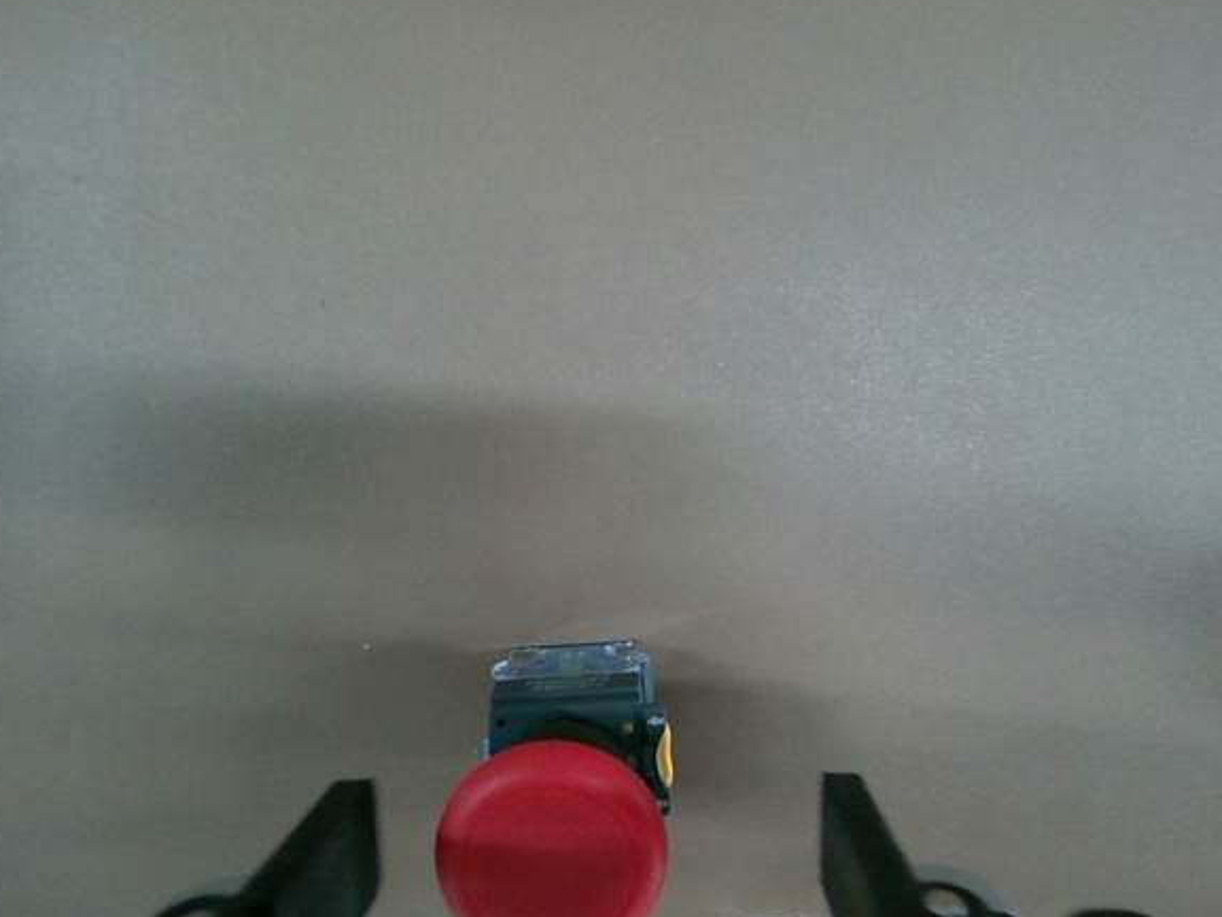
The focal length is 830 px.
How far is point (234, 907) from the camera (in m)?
0.110
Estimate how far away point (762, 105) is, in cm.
19.4
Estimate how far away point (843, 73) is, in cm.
19.3
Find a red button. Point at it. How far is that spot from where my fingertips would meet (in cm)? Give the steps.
Where the fingertips would meet: at (602, 802), depth ~ 16.4 cm
Red button: at (550, 841), depth ~ 13.2 cm
Forward = object depth - fingertip depth = 13.2 - 16.4 = -3.2 cm
Right of the fingertips ~ -0.6 cm
Down from the fingertips ~ -0.6 cm
Straight-line distance = sqrt(forward**2 + right**2 + down**2) = sqrt((-3.2)**2 + (-0.6)**2 + (-0.6)**2) = 3.3 cm
